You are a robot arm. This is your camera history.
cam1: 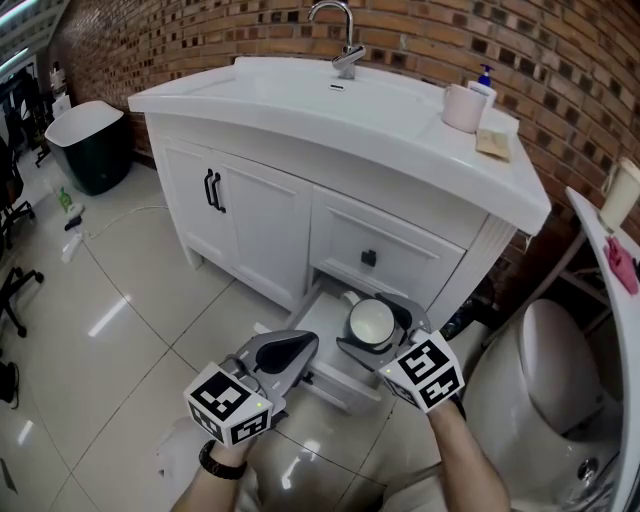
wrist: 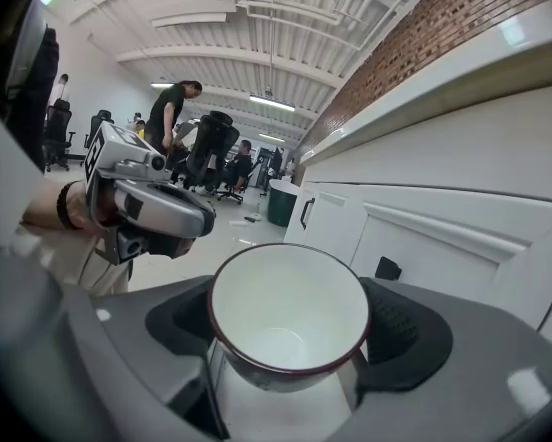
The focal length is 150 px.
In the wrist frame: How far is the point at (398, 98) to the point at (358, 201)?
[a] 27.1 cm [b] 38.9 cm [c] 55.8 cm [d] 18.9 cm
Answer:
[d]
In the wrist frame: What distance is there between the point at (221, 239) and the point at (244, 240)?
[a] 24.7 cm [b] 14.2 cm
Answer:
[a]
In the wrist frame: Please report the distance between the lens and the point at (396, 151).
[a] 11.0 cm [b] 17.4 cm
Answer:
[b]
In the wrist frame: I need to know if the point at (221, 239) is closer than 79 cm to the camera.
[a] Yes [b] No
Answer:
[b]
